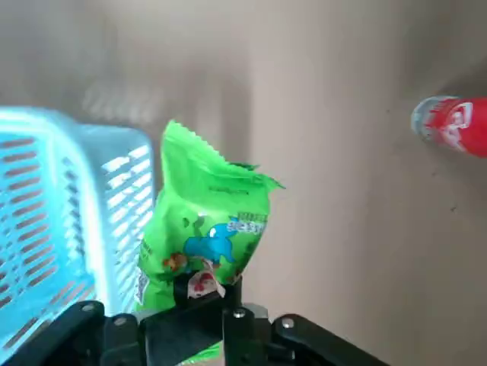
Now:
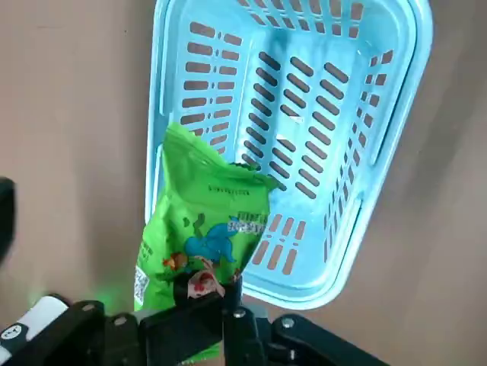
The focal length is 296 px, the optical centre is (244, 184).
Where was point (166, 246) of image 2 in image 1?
moved
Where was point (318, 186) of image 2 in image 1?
hidden
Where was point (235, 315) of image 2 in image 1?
on the gripper
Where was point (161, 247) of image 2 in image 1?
moved
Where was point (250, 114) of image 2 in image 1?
[69, 199]
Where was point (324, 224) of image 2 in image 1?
hidden
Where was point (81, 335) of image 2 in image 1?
on the gripper
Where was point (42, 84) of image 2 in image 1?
out of view
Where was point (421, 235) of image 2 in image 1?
[244, 286]
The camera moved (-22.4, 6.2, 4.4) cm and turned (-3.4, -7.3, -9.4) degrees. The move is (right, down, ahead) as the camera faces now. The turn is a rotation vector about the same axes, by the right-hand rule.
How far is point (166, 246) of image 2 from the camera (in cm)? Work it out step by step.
Match in image 1: it moved, so can't triangulate
Depth ≈ 12.4 cm
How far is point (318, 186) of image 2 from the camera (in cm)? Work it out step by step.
Match in image 1: hidden, so can't triangulate
Depth ≈ 45.1 cm
